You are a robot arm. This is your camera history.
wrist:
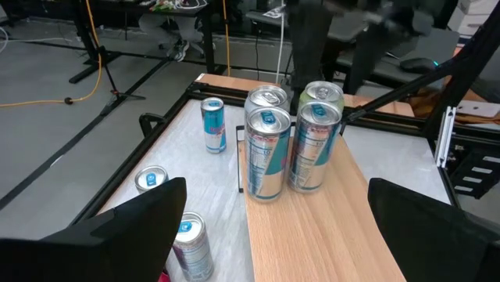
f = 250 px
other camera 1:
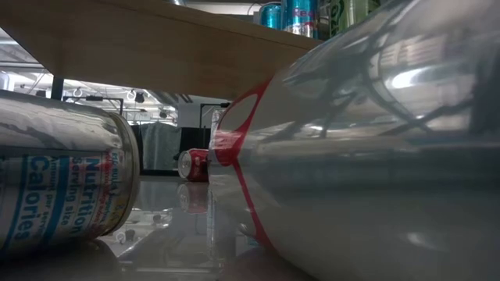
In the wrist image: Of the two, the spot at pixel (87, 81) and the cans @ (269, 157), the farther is the spot at pixel (87, 81).
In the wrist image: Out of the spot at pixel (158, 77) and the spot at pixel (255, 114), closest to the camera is the spot at pixel (255, 114).
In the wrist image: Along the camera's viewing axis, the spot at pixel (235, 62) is 2.81 m out.
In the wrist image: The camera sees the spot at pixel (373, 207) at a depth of 0.10 m.
